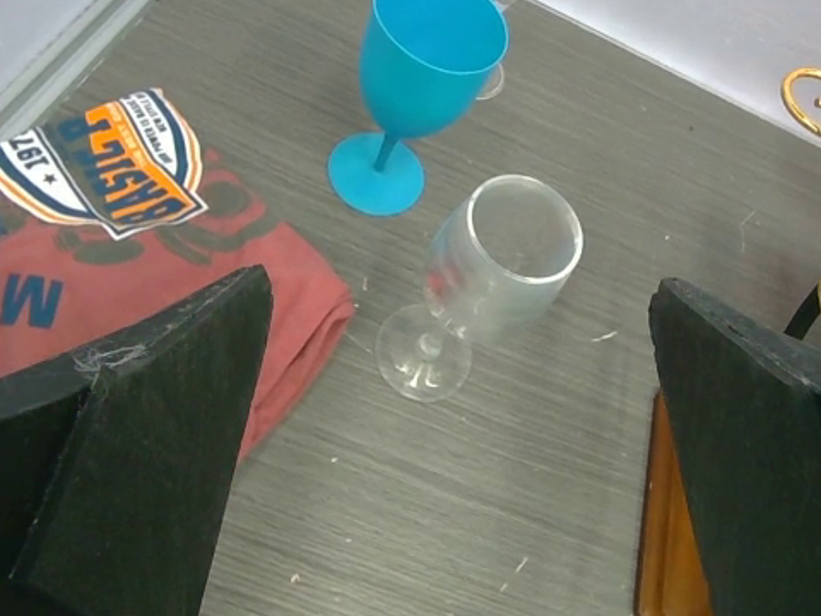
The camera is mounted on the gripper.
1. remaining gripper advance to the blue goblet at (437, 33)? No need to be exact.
282 millimetres
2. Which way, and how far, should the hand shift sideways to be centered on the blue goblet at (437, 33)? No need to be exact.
left 19 millimetres
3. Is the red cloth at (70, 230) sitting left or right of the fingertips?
left
